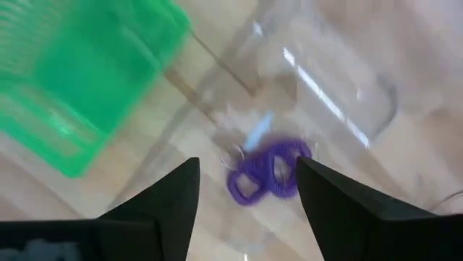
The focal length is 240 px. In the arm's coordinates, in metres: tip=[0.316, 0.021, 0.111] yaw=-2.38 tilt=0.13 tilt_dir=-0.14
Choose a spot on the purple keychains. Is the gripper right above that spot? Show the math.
Purple keychains: at (268, 172)
Going straight down, the gripper lands at: (252, 117)
Error right in the image ≈ 0.017 m
Error up in the image ≈ -0.055 m
Image right, in the arm's axes = (cos(yaw), sin(yaw)) = (cos(-2.38), sin(-2.38)) = (-0.724, -0.690)
Image up, in the arm's axes = (-sin(yaw), cos(yaw)) = (0.690, -0.724)
Move = error right × image right + error up × image up = 0.017 × (-0.724, -0.690) + (-0.055) × (0.690, -0.724) = (-0.050, 0.028) m
Target = tip + move = (0.316, 0.021) + (-0.050, 0.028) = (0.266, 0.049) m
Length of the move = √((-0.050)² + 0.028²) = 0.057 m
Lined up (within 0.02 m)? 0.057 ≥ 0.02, so no
